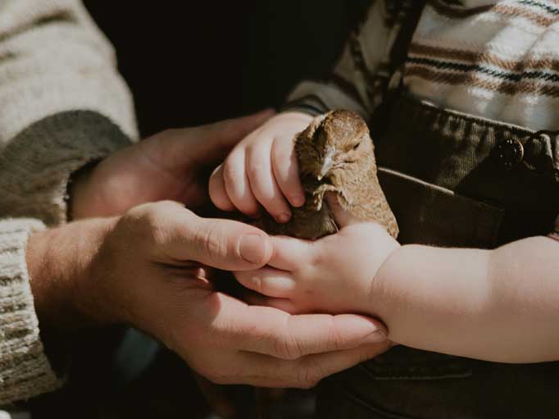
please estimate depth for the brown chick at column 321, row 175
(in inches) I'd estimate 26.6 inches.
